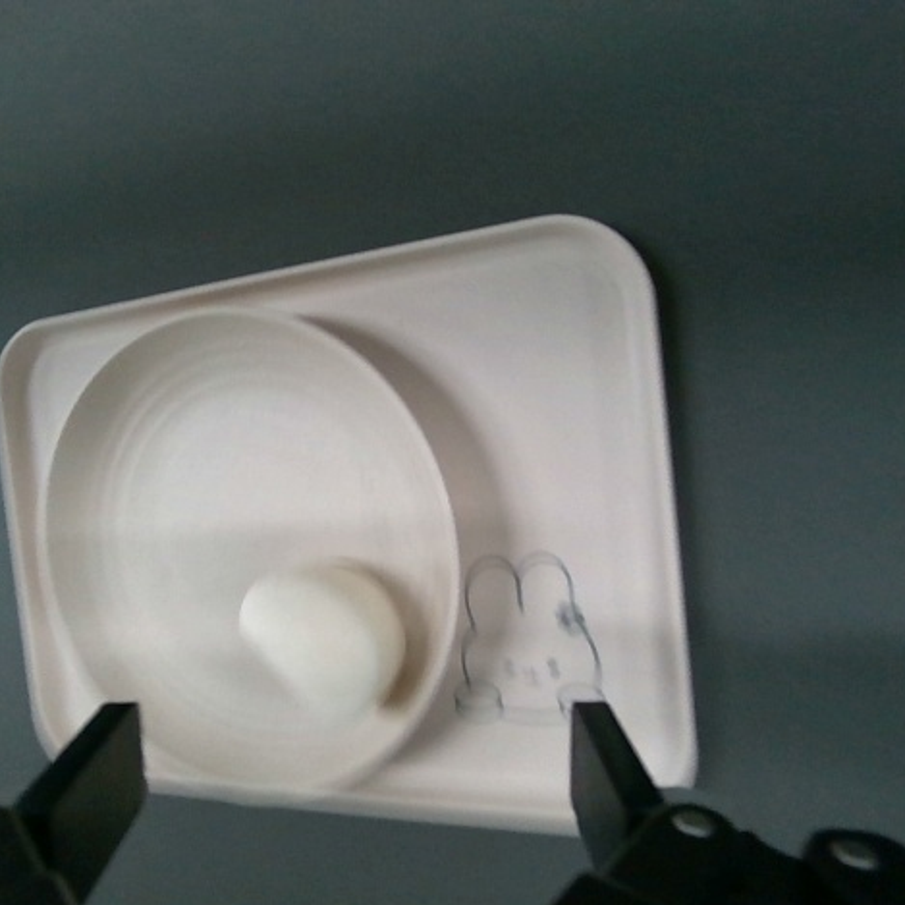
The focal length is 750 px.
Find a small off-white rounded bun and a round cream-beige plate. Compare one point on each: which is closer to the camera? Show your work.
Small off-white rounded bun: pixel (325, 641), depth ≈ 27.6 cm
Round cream-beige plate: pixel (215, 483), depth ≈ 32.6 cm
Compare the depths: 27.6 < 32.6
Closer: small off-white rounded bun
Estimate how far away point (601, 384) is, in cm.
26.5
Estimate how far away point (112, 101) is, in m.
0.332
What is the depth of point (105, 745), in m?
0.135
